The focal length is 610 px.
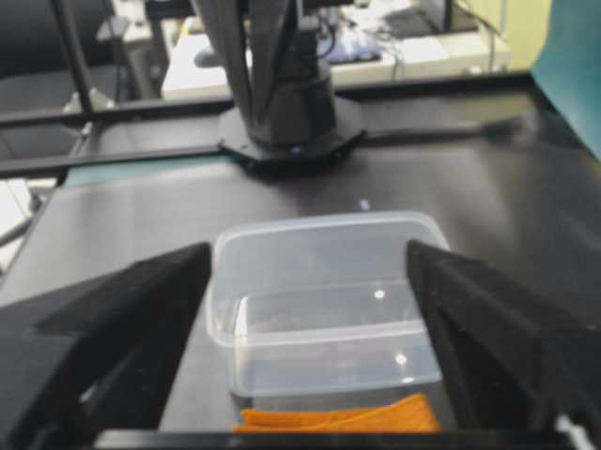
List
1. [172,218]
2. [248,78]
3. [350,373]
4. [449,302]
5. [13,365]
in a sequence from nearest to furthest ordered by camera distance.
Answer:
[13,365] < [449,302] < [248,78] < [350,373] < [172,218]

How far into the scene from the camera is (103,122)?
81.1 centimetres

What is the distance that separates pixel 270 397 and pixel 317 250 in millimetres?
132

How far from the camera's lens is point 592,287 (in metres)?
0.519

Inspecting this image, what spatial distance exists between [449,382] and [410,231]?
15.59 inches

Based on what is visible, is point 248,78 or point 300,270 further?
point 300,270

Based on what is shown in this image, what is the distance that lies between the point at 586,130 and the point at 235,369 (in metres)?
0.498

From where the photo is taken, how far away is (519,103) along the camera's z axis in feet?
2.594

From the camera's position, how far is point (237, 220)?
61.3 cm

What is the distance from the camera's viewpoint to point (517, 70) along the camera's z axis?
833mm

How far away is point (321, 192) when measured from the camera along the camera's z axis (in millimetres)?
647

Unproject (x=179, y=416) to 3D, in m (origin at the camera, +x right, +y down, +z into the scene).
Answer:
(-0.083, 0.130, 0.434)

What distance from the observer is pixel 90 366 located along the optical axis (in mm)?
90

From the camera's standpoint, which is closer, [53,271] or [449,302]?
[449,302]

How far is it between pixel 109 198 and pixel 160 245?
11.7 centimetres

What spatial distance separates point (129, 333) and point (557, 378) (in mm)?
67

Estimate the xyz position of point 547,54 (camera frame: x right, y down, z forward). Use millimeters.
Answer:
(317, -226, 770)

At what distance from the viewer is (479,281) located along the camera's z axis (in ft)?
0.368

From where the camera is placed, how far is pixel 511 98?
801 mm

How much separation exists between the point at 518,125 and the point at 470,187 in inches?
6.34

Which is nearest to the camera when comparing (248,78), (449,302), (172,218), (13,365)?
(13,365)

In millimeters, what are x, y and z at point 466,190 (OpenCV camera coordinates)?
(176, -45, 635)

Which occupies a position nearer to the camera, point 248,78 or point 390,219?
point 248,78
